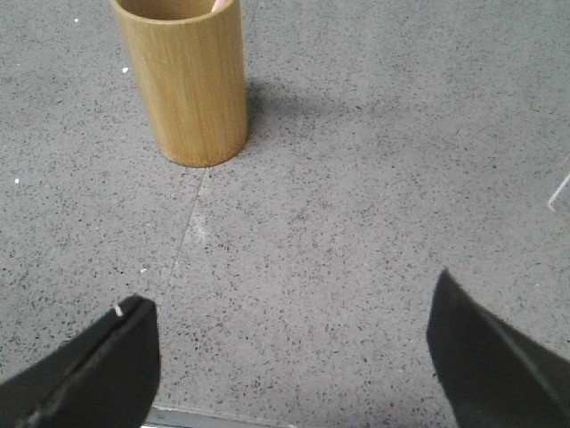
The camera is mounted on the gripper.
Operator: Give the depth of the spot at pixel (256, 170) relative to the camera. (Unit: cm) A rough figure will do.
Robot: ~36 centimetres.
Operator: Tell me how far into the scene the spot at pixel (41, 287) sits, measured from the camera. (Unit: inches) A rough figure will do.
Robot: ~12 inches.
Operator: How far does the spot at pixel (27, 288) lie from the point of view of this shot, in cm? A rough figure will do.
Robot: ~30 centimetres.
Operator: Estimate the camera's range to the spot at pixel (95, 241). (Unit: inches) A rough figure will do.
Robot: ~13 inches.
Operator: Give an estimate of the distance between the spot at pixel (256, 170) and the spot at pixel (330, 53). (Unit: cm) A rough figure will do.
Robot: ~17 centimetres.
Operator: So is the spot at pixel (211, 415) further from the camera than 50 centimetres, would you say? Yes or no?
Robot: No.
